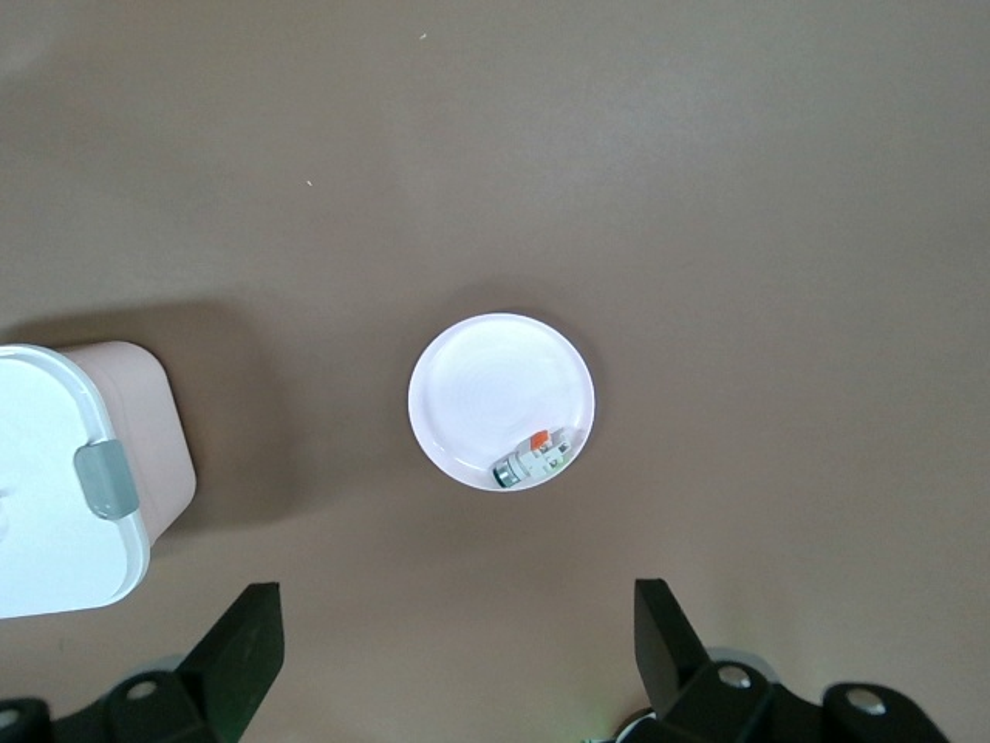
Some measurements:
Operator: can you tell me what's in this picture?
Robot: a small toy-like vehicle with an orange part sits on a round white plate on a plain brownish surface, with a lidded container to the left and black gripper fingers at the bottom.
Operator: What's the z-distance of the spot at (481, 386) from the camera?
Robot: 0.602 m
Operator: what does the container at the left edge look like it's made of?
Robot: probably plastic
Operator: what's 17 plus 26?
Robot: it's 43
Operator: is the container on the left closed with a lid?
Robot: yes, it has a lid on it.
